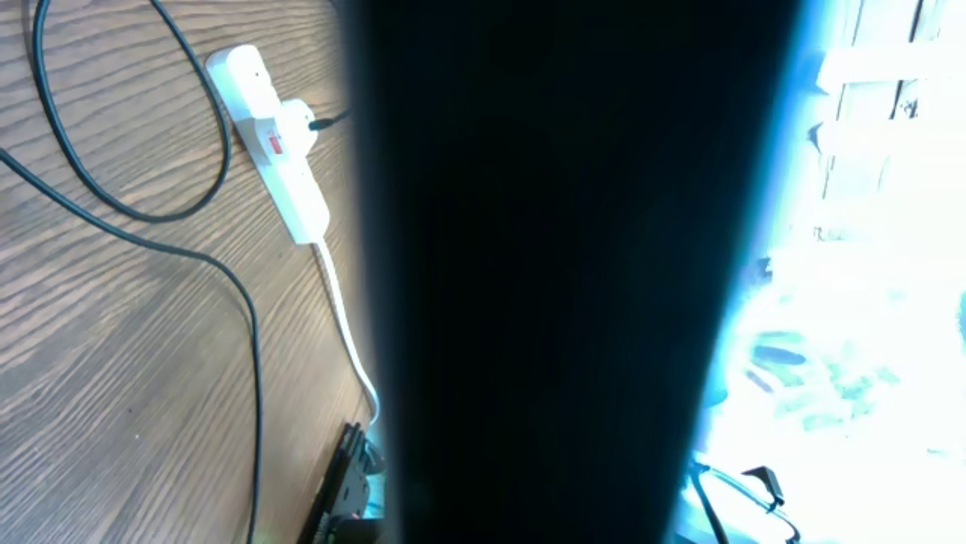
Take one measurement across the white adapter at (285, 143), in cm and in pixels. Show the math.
Physical size: about 19.8 cm
Endpoints: (236, 47), (327, 223)
Size in the image = sqrt((327 - 236)^2 + (223 - 47)^2) = 198 px
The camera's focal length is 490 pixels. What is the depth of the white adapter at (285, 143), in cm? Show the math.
Distance = focal length * physical size / size in the image = 490 * 19.8 / 198 = 49.0 cm
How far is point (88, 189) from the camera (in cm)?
31.0
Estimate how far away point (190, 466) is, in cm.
36.7
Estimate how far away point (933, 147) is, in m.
0.79
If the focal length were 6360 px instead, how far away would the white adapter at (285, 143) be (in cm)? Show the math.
Distance = focal length * physical size / size in the image = 6360 * 19.8 / 198 = 636.0 cm
